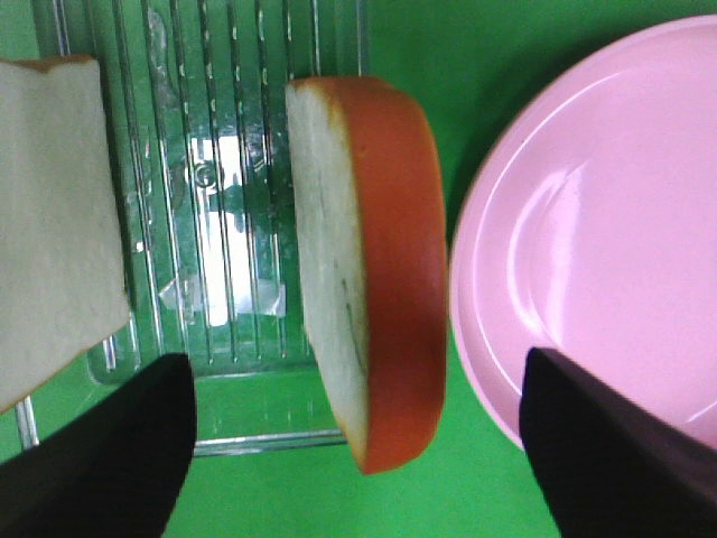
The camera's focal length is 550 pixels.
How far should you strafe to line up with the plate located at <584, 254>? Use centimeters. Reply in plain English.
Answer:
Seen from the wrist camera, the plate is offset from the fingertips by 10.7 centimeters right.
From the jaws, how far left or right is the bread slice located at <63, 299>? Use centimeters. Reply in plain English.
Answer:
Compared with the fingertips, the bread slice located at <63, 299> sits off to the side by 10.0 centimeters left.
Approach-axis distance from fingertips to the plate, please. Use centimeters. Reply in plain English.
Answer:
The approach-axis offset between the TCP and the plate is 13.4 centimeters.
